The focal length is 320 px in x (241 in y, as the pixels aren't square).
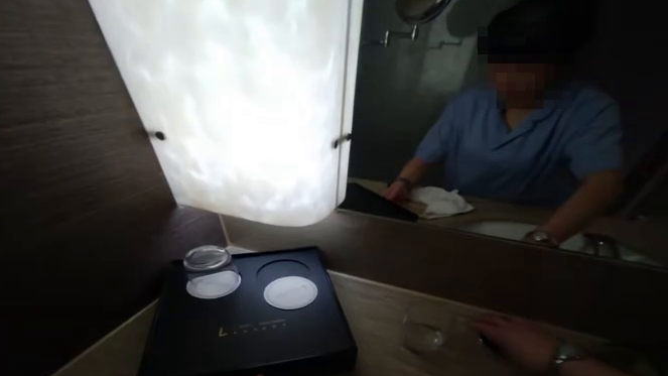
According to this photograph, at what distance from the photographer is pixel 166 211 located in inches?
20.57

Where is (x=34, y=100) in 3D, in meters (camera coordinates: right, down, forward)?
(-0.306, -0.116, 0.353)

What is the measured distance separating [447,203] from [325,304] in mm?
626

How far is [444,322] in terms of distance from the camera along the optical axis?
482mm

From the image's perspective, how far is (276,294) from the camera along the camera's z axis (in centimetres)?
47.0

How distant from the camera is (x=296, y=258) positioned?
569 millimetres

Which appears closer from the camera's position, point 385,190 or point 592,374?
point 592,374

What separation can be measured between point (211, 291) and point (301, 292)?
0.145 metres

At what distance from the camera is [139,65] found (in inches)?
16.11

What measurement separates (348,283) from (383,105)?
1.246 meters

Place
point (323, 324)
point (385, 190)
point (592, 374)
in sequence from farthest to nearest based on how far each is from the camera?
point (385, 190) → point (323, 324) → point (592, 374)

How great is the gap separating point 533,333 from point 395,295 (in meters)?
0.243

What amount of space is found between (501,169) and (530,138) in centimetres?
13.0

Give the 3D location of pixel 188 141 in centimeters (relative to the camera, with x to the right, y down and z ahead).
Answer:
(-19.3, -7.9, 44.5)

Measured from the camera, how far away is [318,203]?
474 mm

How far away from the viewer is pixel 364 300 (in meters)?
0.549

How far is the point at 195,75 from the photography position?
14.82 inches

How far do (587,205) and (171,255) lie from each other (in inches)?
31.86

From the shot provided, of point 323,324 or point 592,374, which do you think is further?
point 323,324

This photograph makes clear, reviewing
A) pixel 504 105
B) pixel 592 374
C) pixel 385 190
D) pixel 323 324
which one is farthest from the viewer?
pixel 385 190

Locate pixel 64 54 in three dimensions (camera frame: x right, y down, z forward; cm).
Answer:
(-28.3, -18.2, 37.4)

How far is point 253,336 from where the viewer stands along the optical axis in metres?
0.395
